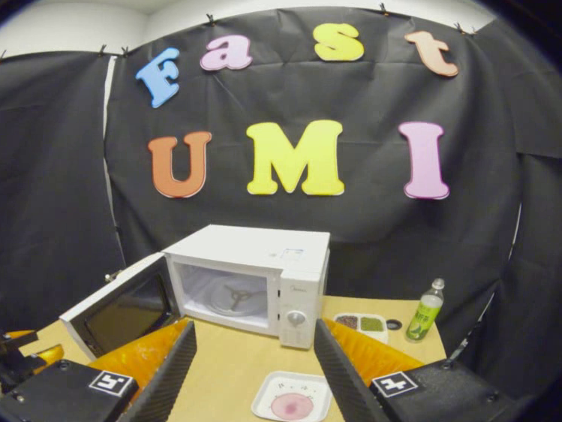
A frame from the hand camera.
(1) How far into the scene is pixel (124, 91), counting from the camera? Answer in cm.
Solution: 80.5
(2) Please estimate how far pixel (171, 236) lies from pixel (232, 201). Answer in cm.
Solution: 35.6
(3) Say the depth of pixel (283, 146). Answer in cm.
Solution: 87.0
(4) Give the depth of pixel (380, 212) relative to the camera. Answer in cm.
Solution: 80.8
